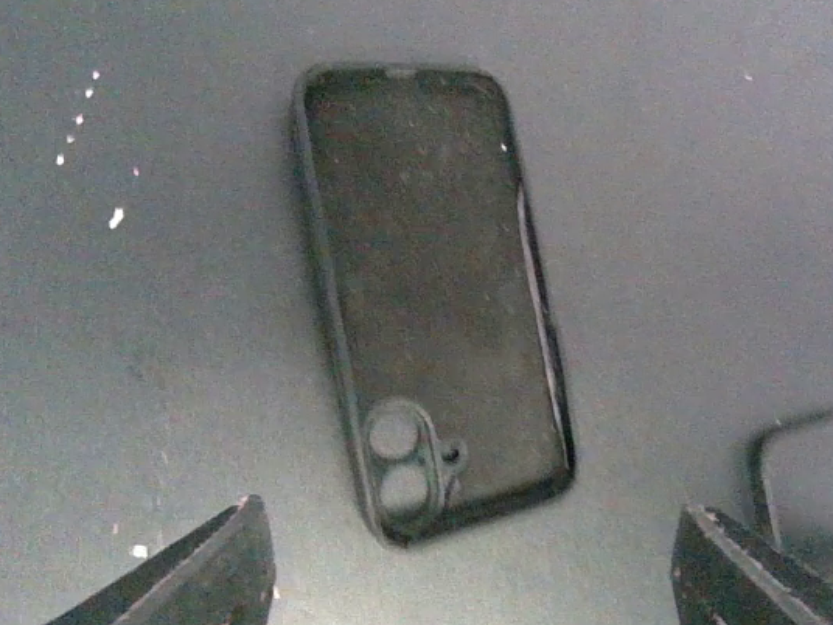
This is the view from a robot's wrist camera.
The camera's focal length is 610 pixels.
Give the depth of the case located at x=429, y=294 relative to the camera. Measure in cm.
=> About 20.0 centimeters
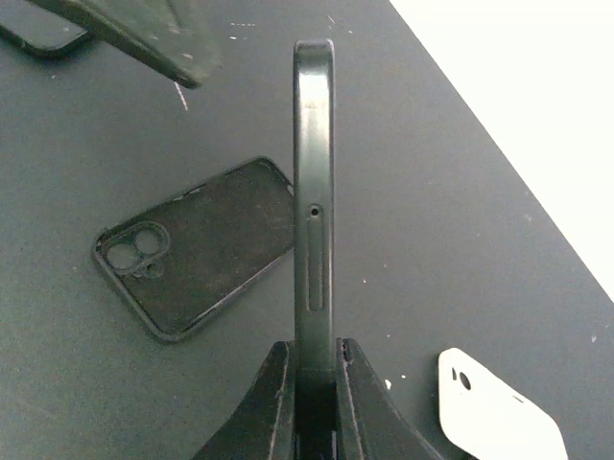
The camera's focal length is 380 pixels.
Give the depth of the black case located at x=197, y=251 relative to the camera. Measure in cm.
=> About 23.9 centimeters
